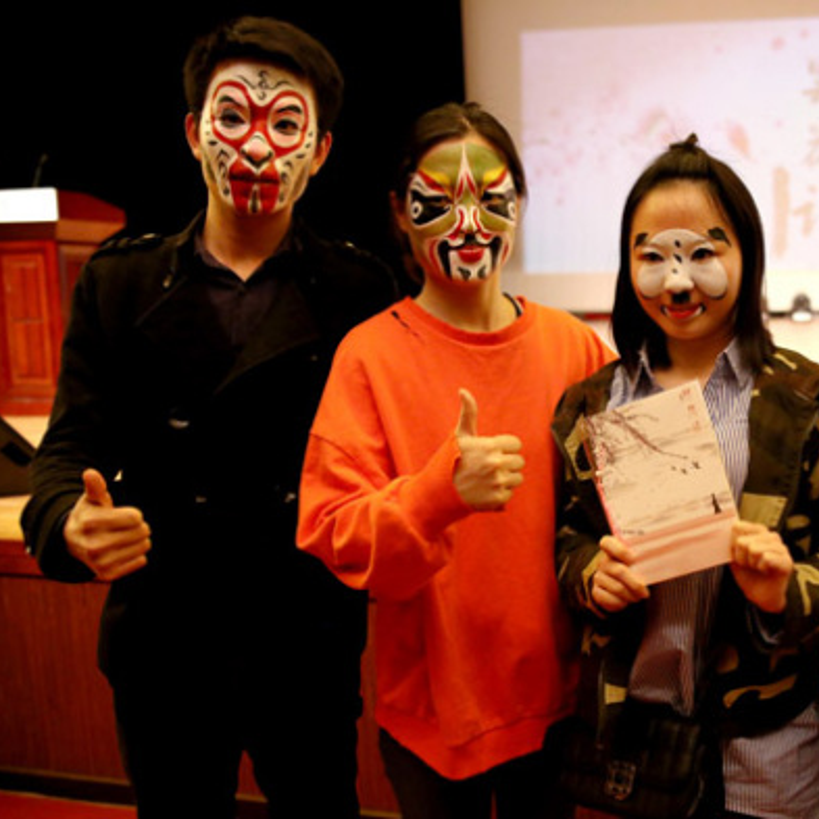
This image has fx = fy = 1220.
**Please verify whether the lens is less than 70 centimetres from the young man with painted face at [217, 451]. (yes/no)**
No

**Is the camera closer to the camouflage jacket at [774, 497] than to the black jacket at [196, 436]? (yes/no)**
Yes

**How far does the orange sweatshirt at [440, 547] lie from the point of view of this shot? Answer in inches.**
55.4 inches

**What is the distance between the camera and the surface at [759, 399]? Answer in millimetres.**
1398 millimetres

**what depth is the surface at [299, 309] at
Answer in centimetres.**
160.6 centimetres

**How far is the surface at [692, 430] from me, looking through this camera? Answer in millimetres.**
1345 millimetres

